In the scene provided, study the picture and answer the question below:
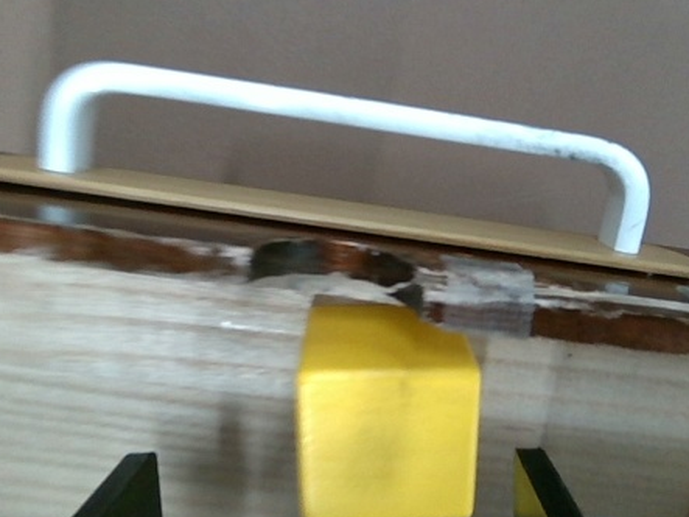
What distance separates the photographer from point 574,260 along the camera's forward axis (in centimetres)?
15.8

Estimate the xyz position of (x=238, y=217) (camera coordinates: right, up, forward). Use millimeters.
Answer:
(-27, 11, 154)

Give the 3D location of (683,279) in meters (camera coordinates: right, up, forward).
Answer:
(0.092, -0.006, 0.159)

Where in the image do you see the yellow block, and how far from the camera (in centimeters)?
[384, 413], 15.3 centimeters

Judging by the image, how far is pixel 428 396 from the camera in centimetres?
15.1

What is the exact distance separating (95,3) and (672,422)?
0.309m

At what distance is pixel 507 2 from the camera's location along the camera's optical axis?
28.4cm

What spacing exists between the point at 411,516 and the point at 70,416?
0.413ft

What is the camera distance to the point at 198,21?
0.951 feet

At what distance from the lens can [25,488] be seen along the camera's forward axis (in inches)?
8.84

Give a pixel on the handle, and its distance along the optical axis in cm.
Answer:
(342, 112), 15.5 cm

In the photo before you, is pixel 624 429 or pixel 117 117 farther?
pixel 117 117

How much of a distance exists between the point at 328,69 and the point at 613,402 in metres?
0.198

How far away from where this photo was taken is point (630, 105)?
29.8 cm

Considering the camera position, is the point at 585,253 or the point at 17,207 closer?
the point at 17,207

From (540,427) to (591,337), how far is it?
3.66 inches

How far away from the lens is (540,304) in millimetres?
132

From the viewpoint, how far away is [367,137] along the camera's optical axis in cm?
30.6

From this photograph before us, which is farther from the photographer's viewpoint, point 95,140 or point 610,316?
point 95,140
